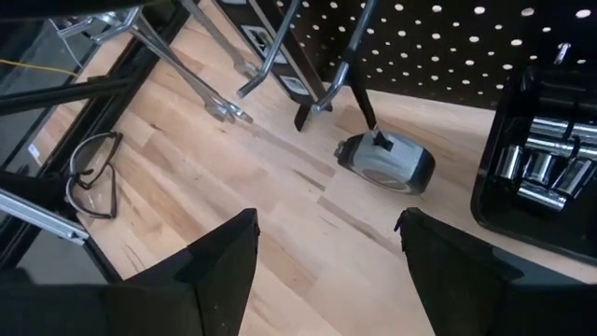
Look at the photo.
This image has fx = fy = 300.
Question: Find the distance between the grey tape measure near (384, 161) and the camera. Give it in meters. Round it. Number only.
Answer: 0.21

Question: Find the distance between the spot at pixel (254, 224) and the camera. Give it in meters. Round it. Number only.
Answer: 0.10

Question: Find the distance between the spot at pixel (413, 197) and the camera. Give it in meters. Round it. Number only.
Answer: 0.30

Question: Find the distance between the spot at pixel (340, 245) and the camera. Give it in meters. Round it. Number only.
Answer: 0.31

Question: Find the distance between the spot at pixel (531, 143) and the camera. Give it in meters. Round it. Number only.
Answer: 0.22

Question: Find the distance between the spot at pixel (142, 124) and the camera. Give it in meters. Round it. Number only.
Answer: 0.50

